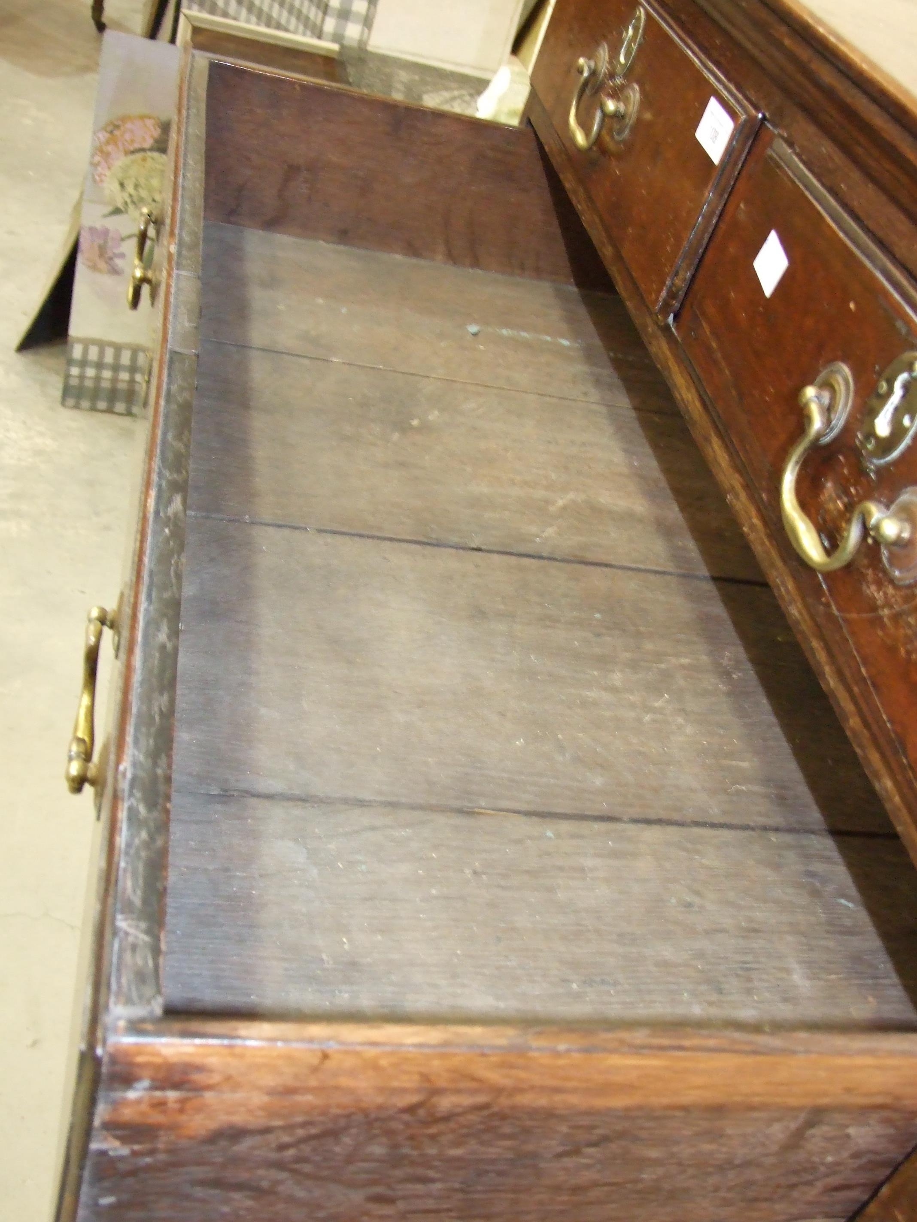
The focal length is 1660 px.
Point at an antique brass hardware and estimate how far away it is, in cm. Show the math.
Pixel: (86, 705)
Edge pixels: (76, 791), (100, 607)
Span in pixels = sqrt((100 - 76)**2 + (791 - 607)**2) = 186 px
Actual span ~ 9.5 cm
Distance from the camera = focal length * actual span / span in pixels = 1660 * 9.5 / 186 = 84.8 cm
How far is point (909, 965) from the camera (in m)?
0.820
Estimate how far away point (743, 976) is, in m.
0.781
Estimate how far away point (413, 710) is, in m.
0.850
